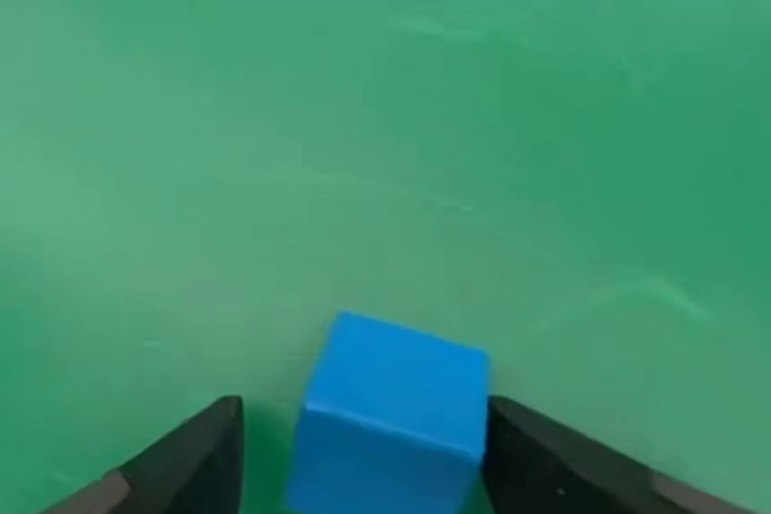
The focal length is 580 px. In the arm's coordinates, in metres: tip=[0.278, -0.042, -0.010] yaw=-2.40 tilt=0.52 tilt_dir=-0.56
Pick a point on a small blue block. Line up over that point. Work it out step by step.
Small blue block: pixel (395, 413)
Spot straight below the gripper: (358, 417)
Offset right in the picture ≈ 0.007 m
Offset up in the picture ≈ 0.002 m
Picture right, in the arm's axes = (cos(yaw), sin(yaw)) = (cos(-2.40), sin(-2.40)) = (-0.737, -0.675)
Picture up, in the arm's axes = (-sin(yaw), cos(yaw)) = (0.675, -0.737)
Move = offset right * picture right + offset up * picture up = 0.007 * (-0.737, -0.675) + 0.002 * (0.675, -0.737) = (-0.004, -0.006) m
Goal = tip + move = (0.278, -0.042) + (-0.004, -0.006) = (0.274, -0.048) m
Distance to move = sqrt((-0.004)^2 + (-0.006)^2) = 0.007 m
Lined up to begin with (within 0.02 m)? 0.007 < 0.02, so yes
